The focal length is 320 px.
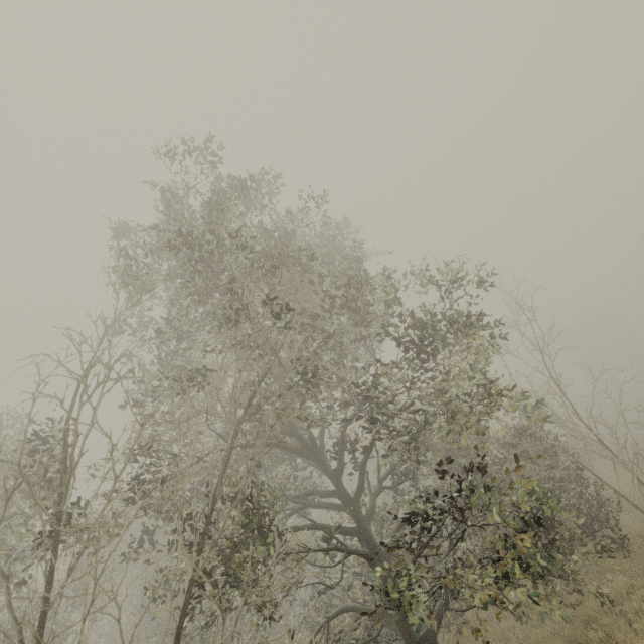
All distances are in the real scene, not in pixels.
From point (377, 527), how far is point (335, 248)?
11.7 metres

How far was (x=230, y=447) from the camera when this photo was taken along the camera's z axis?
510cm

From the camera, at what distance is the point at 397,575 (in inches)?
195

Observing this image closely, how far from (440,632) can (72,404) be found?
1477 cm

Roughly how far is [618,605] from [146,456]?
39.2ft

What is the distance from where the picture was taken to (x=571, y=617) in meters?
9.01

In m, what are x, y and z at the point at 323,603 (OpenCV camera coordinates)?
(0.07, 12.15, 13.91)

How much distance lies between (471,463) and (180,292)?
10.0 m

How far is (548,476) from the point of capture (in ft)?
37.3

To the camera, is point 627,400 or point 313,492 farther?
point 627,400

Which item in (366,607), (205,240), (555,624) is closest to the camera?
(205,240)

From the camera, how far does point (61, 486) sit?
4531 millimetres

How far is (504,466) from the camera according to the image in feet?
38.9

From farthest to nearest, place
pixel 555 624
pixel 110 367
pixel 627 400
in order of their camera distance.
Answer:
pixel 627 400
pixel 555 624
pixel 110 367

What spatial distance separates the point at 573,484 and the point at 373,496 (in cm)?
734

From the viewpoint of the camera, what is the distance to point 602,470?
71.8 feet

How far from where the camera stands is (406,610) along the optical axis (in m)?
5.36

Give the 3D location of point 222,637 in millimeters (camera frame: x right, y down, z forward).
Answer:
(-1254, 3991, 4074)

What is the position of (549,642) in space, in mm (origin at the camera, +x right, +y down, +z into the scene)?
(5555, 7811, 7848)

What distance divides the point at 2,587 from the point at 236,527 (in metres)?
8.17

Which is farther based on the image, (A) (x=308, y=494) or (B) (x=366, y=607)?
(A) (x=308, y=494)

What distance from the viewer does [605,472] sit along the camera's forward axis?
19.4m
